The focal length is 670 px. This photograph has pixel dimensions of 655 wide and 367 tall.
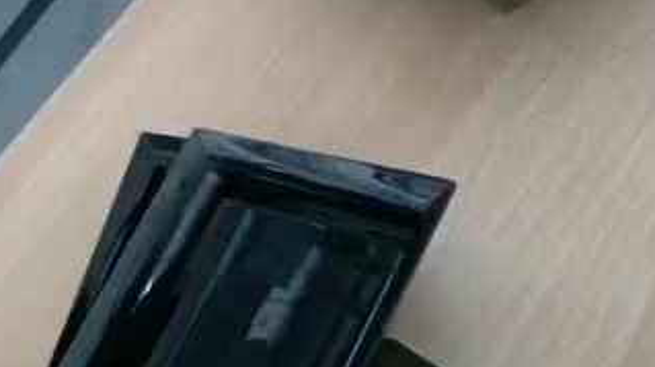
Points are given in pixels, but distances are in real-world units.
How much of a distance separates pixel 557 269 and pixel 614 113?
0.039 metres

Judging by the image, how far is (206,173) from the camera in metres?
0.121

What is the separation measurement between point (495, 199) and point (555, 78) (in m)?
0.033

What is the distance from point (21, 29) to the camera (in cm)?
154.0

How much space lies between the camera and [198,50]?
7.28 inches

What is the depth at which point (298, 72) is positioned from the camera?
0.576ft

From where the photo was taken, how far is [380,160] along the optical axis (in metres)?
0.159

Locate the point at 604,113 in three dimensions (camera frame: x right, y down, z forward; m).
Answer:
(0.060, -0.015, 0.155)

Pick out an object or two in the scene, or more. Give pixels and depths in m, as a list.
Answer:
- plate [251, 292]: 0.109 m

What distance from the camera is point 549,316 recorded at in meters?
0.136

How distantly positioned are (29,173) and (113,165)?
0.026m

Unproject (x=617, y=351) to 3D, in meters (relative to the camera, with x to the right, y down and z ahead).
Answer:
(0.055, 0.033, 0.131)

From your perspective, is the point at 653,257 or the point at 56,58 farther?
the point at 56,58

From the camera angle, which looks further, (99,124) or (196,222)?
(99,124)

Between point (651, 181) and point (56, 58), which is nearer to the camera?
point (651, 181)

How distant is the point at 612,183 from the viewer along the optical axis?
0.147 metres

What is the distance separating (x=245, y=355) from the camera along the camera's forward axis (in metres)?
0.103

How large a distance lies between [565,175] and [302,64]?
0.070 meters
